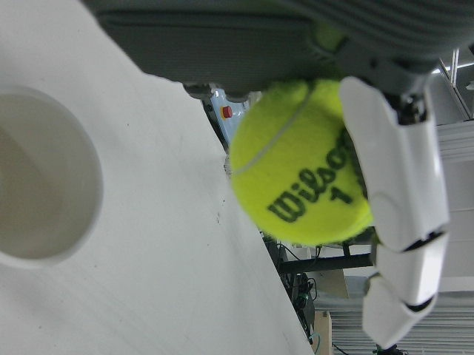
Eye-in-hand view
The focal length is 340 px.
Along the camera's viewing axis, the ball is 0.101 m out.
The width of the ball is 0.037 m.
